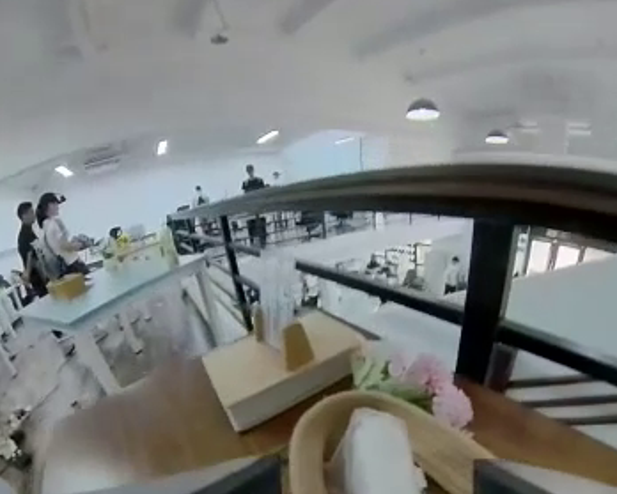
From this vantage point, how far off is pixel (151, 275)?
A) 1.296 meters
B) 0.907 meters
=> A
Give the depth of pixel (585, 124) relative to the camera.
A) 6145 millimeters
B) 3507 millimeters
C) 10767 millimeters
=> B
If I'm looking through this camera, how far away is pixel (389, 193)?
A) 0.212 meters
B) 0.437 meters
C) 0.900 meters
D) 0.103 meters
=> B
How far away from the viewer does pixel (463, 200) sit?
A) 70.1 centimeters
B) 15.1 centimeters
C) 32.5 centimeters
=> C
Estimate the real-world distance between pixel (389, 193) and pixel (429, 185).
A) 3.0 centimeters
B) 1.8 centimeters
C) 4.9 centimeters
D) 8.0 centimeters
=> D
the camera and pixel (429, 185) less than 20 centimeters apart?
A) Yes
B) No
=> B
